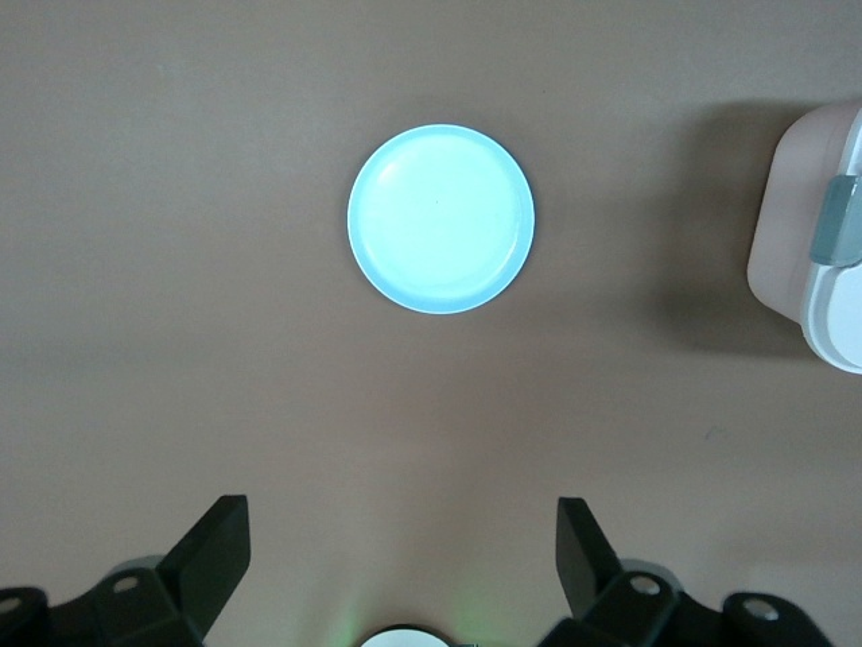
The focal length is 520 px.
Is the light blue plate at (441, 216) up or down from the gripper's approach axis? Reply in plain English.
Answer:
In the gripper's own frame, the vertical direction toward the light blue plate at (441, 216) is up.
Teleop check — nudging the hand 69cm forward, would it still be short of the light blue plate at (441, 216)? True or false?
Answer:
false
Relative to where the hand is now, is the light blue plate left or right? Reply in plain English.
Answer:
From the hand's current position, the light blue plate is to the right.
